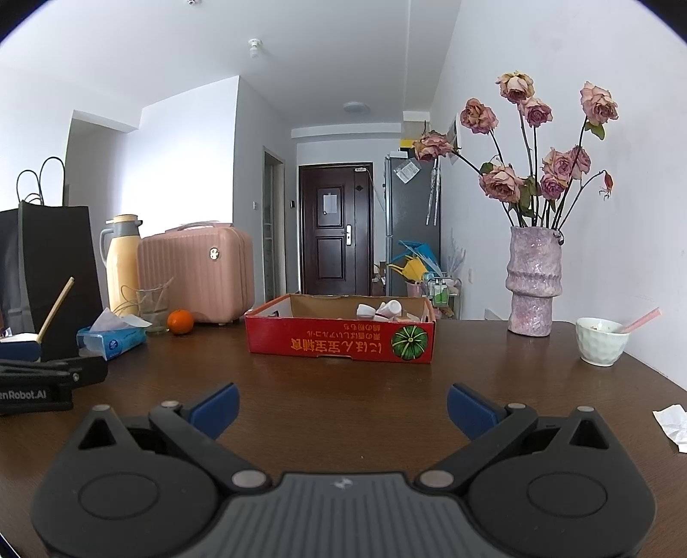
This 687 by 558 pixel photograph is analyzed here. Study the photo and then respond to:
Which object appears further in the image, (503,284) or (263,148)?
(263,148)

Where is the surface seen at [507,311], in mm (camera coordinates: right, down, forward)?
(715, 5, 1276)

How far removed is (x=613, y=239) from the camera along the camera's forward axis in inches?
20.57

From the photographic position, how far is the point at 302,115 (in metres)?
3.727

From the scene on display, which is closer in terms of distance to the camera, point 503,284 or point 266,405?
point 266,405

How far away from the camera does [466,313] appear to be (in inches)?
77.67

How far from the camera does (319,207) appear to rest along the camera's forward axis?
15.672 feet

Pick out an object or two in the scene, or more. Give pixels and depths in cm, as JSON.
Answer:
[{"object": "red cardboard box", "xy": [339, 344], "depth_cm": 51.6}, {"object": "dark table", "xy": [344, 377], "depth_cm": 45.5}]

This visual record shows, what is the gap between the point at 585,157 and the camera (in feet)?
1.445

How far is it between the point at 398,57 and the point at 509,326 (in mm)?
2786

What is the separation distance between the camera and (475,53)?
50.14 inches

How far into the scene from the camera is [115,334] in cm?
50.0

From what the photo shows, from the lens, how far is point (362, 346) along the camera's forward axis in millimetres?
509

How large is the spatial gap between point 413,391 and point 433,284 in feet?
5.758

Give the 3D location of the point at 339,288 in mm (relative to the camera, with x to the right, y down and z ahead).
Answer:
(-85, -339, 5028)

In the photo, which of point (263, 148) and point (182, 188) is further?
point (263, 148)

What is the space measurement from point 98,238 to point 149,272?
3.410 meters

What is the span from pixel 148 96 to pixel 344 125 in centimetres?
276.5
